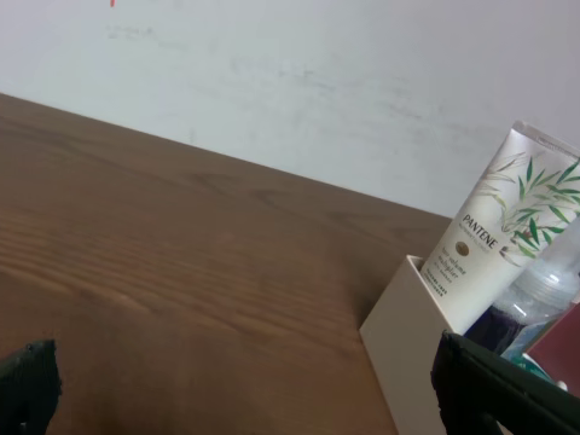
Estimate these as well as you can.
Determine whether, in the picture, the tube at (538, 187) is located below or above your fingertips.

Above

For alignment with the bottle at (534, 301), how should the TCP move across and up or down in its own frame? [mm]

Right 213 mm, down 104 mm

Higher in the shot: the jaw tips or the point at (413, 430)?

The jaw tips

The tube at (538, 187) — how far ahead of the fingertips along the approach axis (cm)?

14.8 cm

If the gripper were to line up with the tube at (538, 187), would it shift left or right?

Right

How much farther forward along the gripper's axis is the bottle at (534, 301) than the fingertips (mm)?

155 mm

